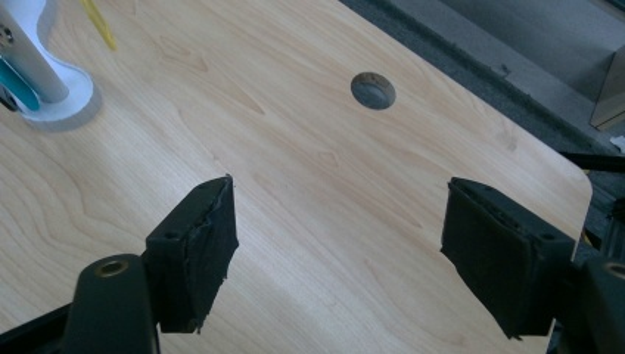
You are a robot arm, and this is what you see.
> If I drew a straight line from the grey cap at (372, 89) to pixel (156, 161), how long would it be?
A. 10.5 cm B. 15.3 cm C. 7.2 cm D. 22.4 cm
D
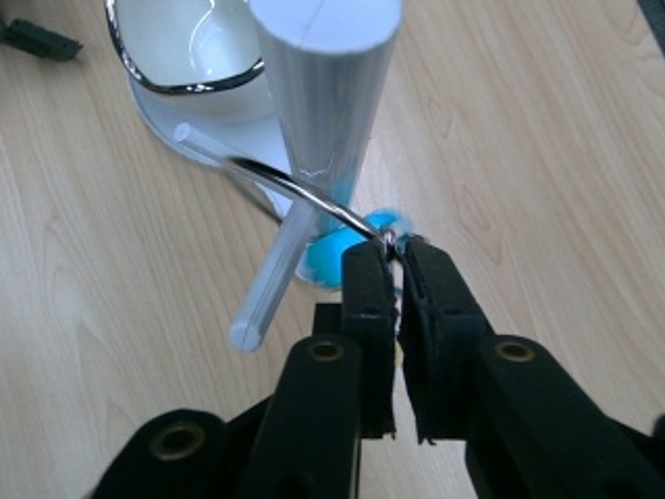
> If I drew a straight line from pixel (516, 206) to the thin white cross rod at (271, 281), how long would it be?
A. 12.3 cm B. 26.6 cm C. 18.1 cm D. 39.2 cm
B
